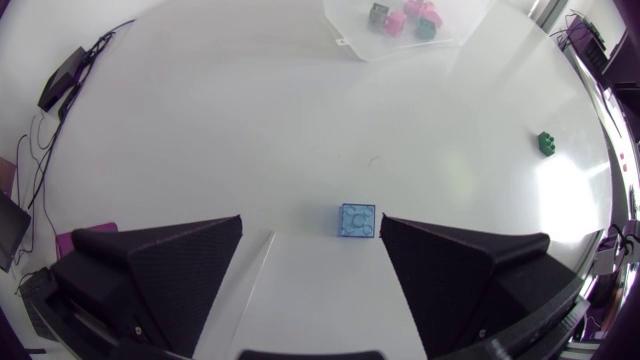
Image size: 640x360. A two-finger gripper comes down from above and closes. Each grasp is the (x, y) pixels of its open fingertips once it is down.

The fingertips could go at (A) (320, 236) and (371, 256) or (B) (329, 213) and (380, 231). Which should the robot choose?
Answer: B

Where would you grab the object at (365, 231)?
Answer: [[328, 221], [382, 222]]

